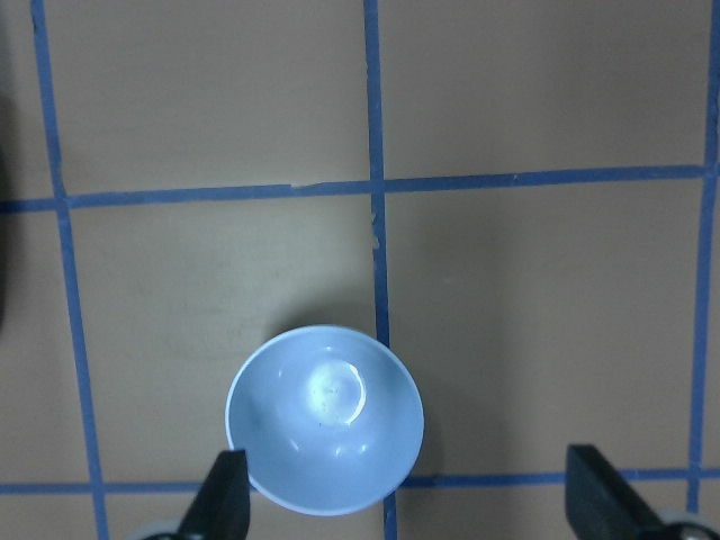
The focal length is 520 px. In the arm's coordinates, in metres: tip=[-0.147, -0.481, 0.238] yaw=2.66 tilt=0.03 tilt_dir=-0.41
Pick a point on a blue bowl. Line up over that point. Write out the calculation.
Blue bowl: pixel (323, 410)
Spot straight below the gripper: (391, 309)
Offset right in the image ≈ -0.055 m
Offset up in the image ≈ -0.081 m
Image right, in the arm's axes = (cos(yaw), sin(yaw)) = (cos(2.66), sin(2.66)) = (-0.886, 0.463)
Image up, in the arm's axes = (-sin(yaw), cos(yaw)) = (-0.463, -0.886)
Move = offset right · image right + offset up · image up = -0.055 · (-0.886, 0.463) + (-0.081) · (-0.463, -0.886) = (0.086, 0.046) m
Goal = tip + move = (-0.147, -0.481) + (0.086, 0.046) = (-0.061, -0.435) m
Length of the move = √(0.086² + 0.046²) = 0.098 m
Lined up already (within 0.02 m)? 0.098 ≥ 0.02, so no
